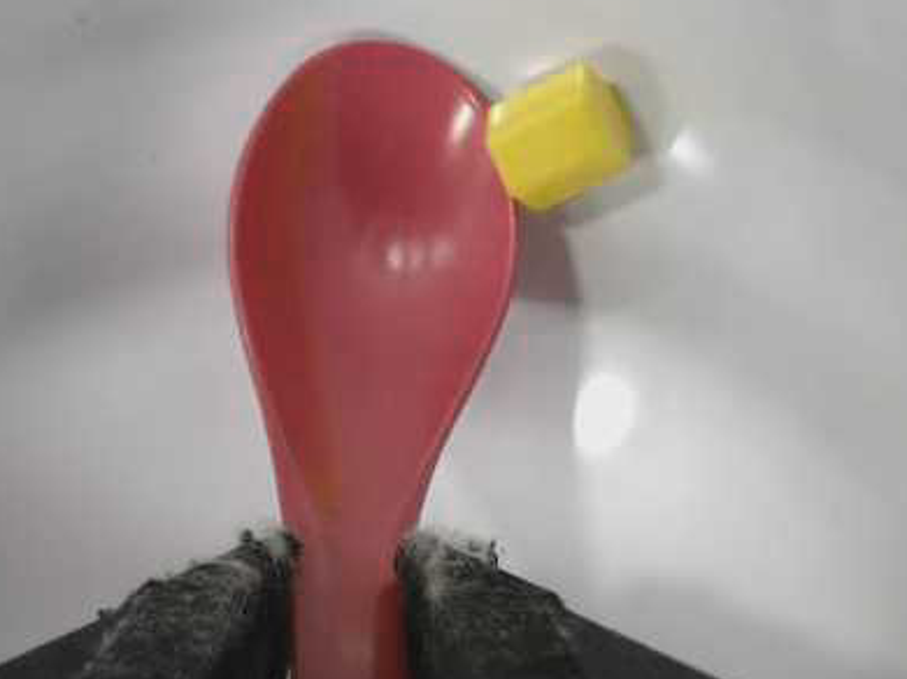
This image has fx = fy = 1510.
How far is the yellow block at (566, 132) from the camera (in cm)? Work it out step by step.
Real size ≈ 1.7 cm
Edges: (498, 167), (621, 106)
Size in the image = sqrt((621 - 498)^2 + (167 - 106)^2) = 137 px
Distance = focal length * real size / size in the image = 1510 * 1.7 / 137 = 18.7 cm
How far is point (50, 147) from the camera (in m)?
0.196
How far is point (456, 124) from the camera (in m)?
0.194
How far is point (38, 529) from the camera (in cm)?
19.7
